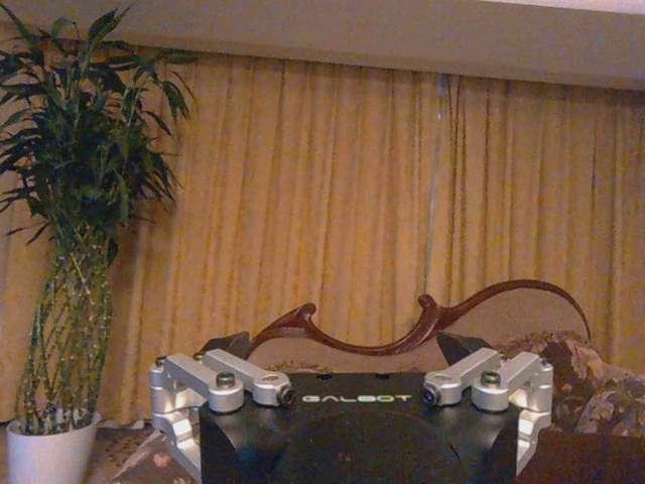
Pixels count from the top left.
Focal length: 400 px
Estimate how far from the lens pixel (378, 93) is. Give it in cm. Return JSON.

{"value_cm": 248.3}

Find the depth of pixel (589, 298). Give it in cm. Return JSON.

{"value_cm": 246.7}

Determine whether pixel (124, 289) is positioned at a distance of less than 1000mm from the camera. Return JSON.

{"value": false}

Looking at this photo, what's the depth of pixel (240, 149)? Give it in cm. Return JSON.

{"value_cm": 243.0}

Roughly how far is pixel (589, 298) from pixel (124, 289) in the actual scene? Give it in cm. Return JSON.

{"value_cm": 285.4}

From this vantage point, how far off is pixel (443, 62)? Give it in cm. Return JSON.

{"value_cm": 228.8}

